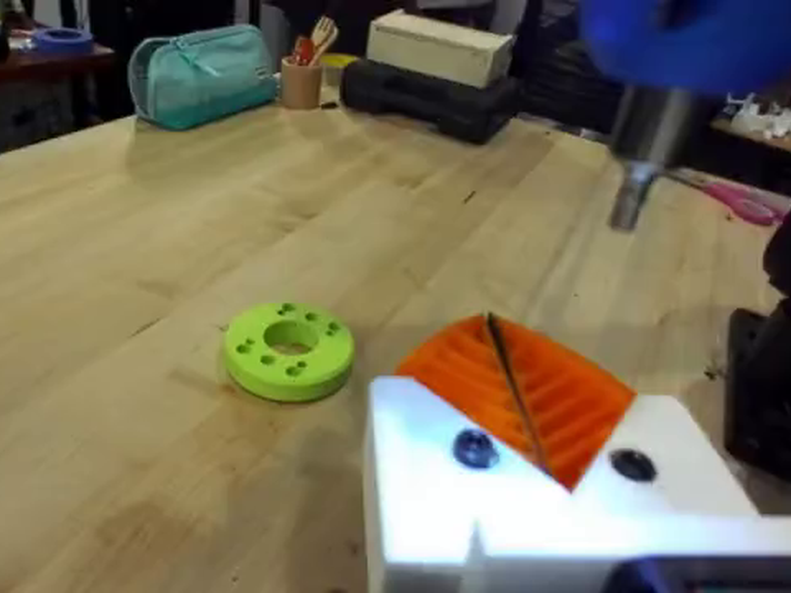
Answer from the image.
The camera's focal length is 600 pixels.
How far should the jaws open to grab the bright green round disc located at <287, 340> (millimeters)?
85
